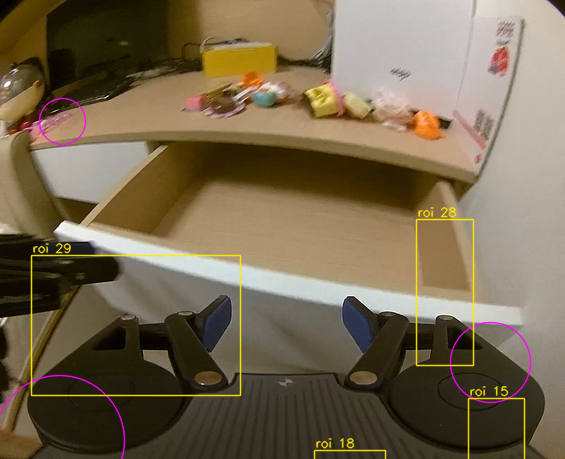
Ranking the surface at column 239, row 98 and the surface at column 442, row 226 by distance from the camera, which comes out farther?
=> The surface at column 239, row 98
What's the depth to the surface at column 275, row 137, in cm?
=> About 29.3 cm
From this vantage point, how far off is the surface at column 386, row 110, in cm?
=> About 30.4 cm
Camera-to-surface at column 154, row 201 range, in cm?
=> About 34.6 cm
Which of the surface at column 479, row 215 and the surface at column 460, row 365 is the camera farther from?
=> The surface at column 479, row 215
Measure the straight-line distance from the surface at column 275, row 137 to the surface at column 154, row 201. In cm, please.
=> About 19.9 cm
